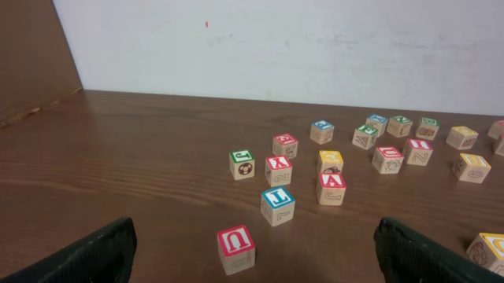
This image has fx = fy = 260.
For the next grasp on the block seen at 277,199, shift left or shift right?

Right.

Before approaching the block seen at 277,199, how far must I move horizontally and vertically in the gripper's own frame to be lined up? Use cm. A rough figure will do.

Right by 3 cm, down by 12 cm.

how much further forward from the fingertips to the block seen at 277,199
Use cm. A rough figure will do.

17 cm.

